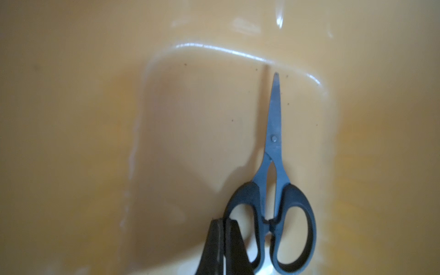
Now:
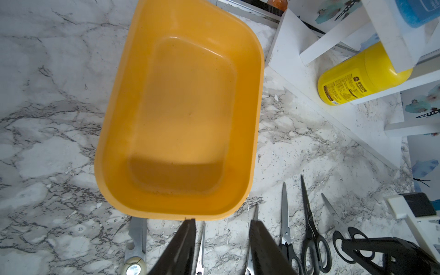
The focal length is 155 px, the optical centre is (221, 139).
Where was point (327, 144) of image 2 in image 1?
out of view
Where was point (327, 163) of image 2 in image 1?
out of view
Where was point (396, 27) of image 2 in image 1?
out of view
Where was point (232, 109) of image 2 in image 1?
[330, 191]
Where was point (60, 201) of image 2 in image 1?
out of view
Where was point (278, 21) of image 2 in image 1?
out of view
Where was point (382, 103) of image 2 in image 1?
out of view
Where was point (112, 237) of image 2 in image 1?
out of view
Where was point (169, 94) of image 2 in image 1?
[197, 192]
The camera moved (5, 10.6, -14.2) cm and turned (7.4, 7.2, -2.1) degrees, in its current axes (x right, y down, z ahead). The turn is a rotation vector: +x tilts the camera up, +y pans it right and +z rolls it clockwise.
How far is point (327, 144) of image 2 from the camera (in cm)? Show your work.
In image 1: out of view, so can't triangulate
Estimated depth ≈ 35.7 cm
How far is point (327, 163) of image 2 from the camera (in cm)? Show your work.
In image 1: out of view, so can't triangulate
Estimated depth ≈ 35.0 cm
